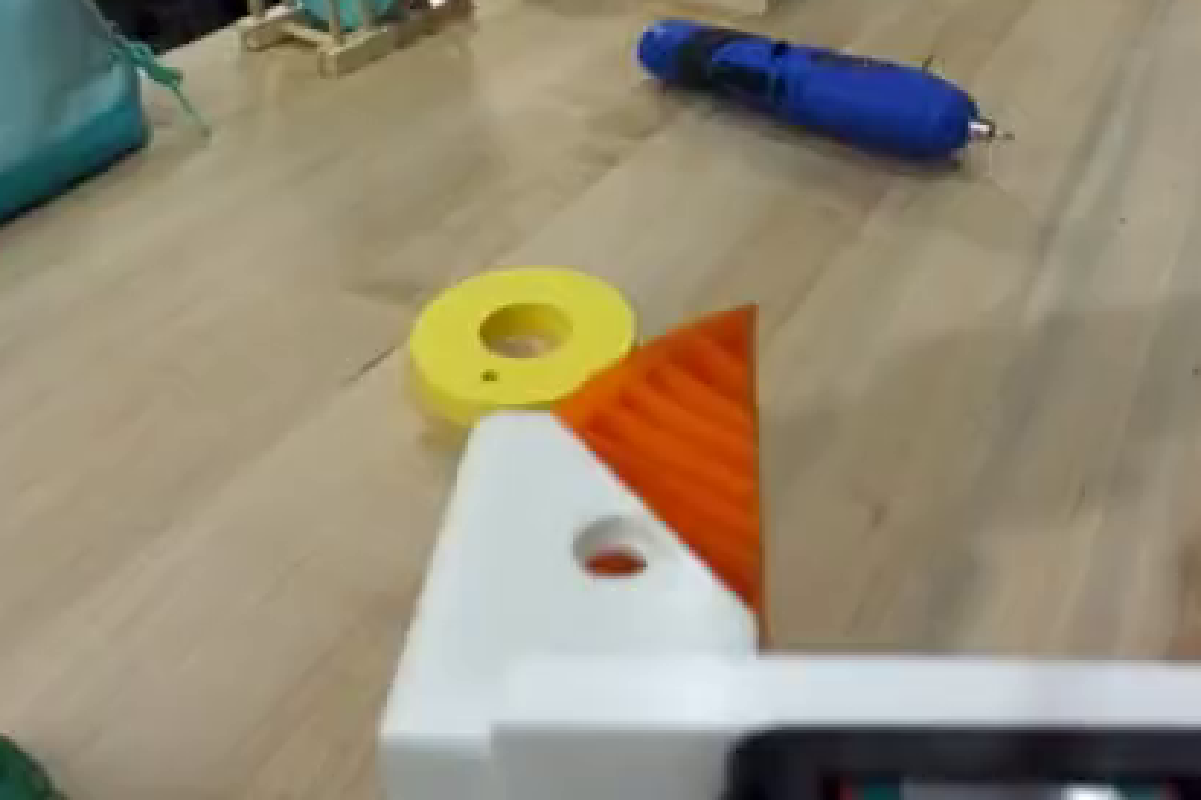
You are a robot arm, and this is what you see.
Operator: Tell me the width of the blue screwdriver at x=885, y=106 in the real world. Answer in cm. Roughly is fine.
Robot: About 4 centimetres, judging by the image.
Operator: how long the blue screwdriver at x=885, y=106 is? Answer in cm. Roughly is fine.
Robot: I'd guess 22 centimetres.
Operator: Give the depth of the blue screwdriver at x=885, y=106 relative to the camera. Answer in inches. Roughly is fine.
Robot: It's about 22 inches away.
